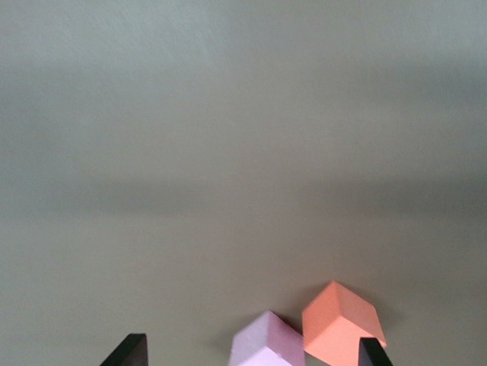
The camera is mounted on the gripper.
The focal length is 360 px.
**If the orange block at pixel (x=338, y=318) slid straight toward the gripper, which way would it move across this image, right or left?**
left

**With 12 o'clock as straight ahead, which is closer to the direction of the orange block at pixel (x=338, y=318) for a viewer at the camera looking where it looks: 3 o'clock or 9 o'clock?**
3 o'clock

